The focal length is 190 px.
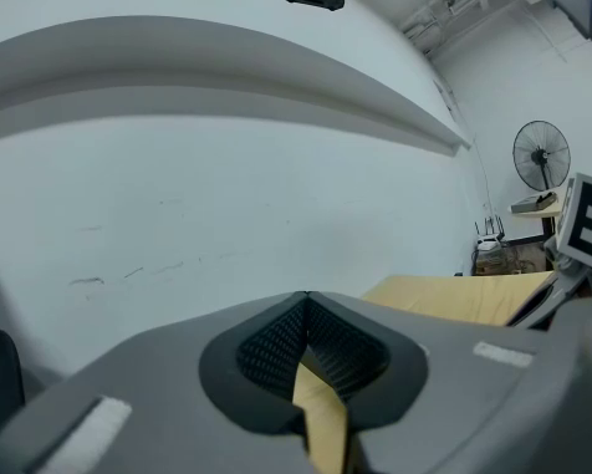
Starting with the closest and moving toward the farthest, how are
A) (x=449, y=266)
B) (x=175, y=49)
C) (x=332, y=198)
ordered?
(x=175, y=49) < (x=332, y=198) < (x=449, y=266)

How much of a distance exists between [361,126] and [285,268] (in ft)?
2.16

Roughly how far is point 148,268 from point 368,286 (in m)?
0.57

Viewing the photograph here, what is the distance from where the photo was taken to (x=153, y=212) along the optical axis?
12.35 inches

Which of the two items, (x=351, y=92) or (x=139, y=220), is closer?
(x=139, y=220)

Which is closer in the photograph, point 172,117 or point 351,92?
point 172,117

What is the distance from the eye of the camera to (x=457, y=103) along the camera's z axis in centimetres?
153.6

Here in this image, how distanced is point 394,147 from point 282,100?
0.63 m

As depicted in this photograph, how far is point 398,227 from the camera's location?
2.315 ft

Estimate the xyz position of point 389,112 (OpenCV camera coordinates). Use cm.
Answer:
(49.2, -64.2, 77.3)

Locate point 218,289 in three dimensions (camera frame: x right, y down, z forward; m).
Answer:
(-0.154, 0.106, 0.366)

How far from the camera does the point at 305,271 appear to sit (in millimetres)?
468

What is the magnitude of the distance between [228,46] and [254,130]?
224 millimetres

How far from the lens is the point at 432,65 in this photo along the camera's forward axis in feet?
4.88

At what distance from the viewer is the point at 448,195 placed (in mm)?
1128

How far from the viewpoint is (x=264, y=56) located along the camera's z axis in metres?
0.35

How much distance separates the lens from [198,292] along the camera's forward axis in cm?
34.6
